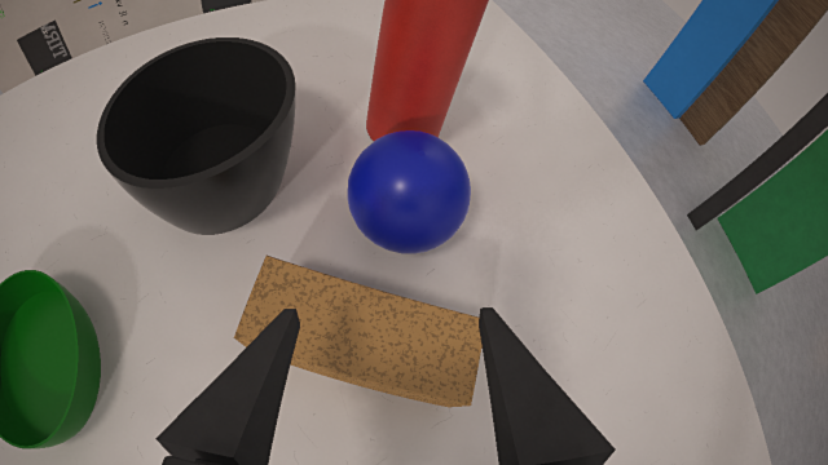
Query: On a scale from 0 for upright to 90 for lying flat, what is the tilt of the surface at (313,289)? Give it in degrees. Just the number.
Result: 90
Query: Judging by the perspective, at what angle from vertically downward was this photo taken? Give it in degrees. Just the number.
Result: 30
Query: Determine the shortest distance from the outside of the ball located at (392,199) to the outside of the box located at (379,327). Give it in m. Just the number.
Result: 0.026
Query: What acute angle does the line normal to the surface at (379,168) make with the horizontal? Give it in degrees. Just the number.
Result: 53
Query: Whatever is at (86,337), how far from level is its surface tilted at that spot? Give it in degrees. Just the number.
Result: 85
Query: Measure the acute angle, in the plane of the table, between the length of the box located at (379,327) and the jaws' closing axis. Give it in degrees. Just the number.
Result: 14
